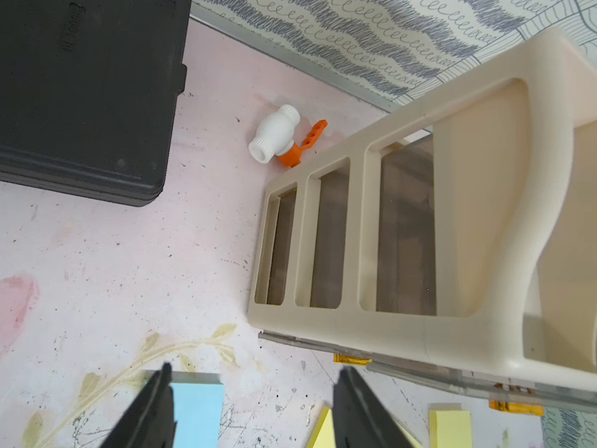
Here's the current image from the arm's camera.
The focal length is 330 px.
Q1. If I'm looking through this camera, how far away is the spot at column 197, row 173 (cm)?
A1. 35.4 centimetres.

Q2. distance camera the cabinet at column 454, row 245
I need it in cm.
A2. I'd say 19.8 centimetres.

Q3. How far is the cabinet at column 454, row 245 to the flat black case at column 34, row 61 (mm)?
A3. Approximately 311 millimetres.

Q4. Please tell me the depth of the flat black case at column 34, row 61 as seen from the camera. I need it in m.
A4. It's roughly 0.219 metres from the lens.

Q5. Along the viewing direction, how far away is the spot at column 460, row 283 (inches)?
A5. 7.5 inches or so.

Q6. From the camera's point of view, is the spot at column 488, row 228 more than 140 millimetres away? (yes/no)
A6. Yes

